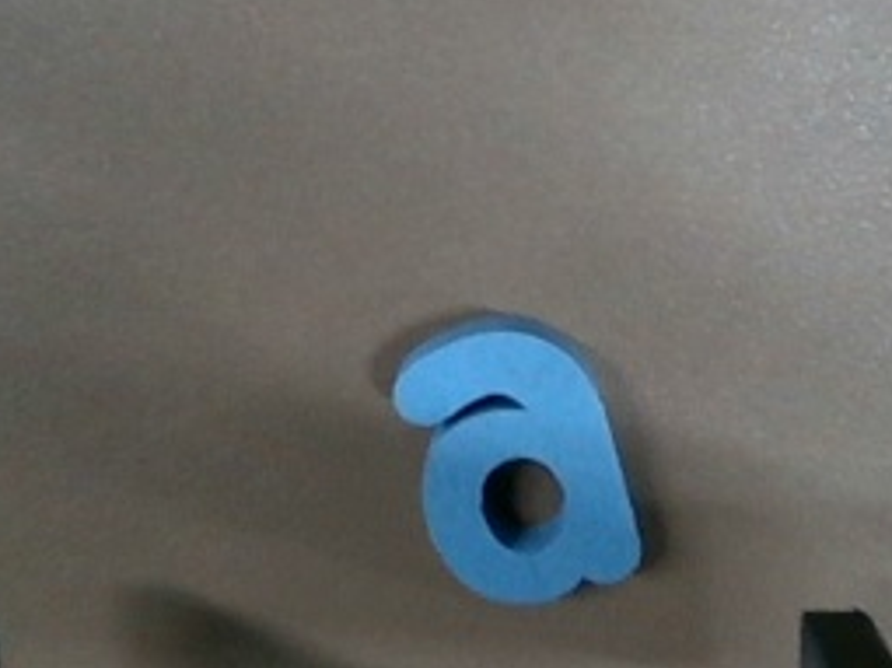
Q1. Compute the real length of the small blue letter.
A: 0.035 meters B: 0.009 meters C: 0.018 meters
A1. A

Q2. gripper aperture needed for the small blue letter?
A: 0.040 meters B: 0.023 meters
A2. B

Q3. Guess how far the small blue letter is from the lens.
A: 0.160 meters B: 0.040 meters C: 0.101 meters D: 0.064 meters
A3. A

